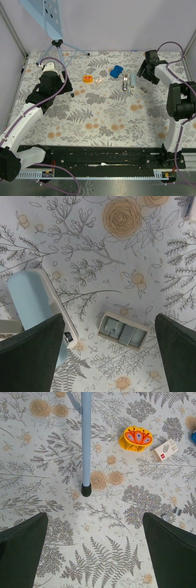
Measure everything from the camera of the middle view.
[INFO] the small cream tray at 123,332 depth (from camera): 20.5 cm
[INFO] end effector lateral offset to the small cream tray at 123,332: right by 1.7 cm
